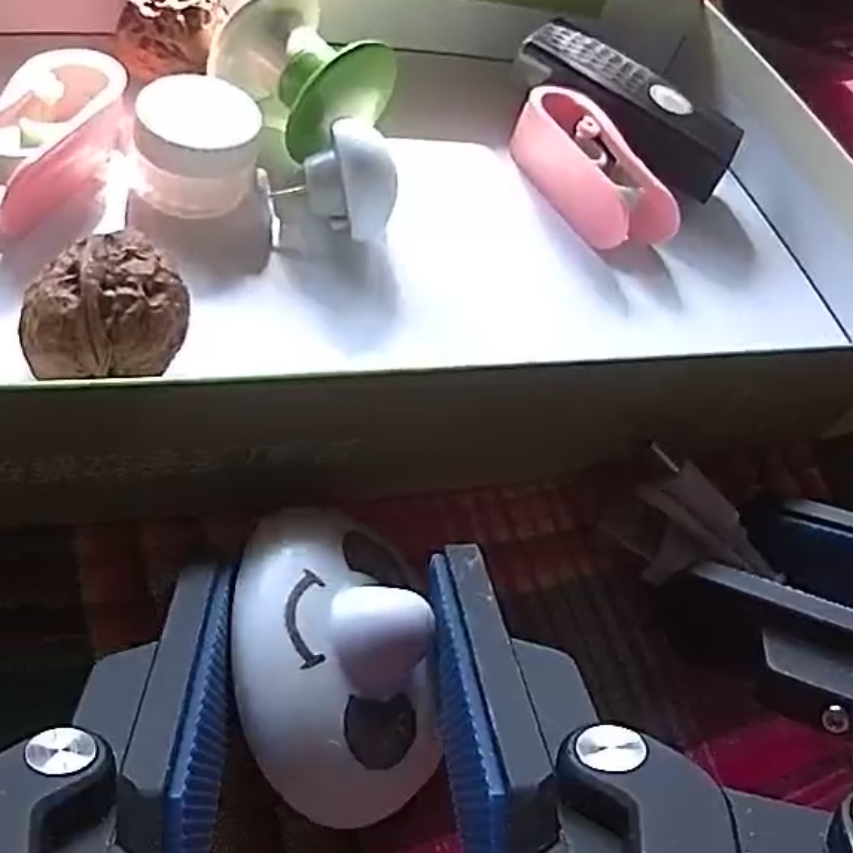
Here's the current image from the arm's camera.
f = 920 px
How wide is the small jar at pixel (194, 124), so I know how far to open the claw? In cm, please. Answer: Around 2.5 centimeters
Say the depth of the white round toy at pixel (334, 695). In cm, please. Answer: Around 10.5 centimeters
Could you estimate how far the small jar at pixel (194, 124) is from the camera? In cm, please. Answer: Around 18.2 centimeters
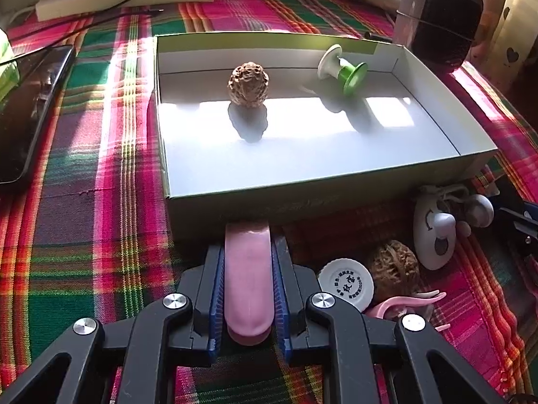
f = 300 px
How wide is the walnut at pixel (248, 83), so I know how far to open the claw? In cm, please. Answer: Around 2.6 centimeters
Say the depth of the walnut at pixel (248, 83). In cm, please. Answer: Around 18.7 centimeters
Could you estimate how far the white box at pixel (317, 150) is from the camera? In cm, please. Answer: Around 18.8 centimeters
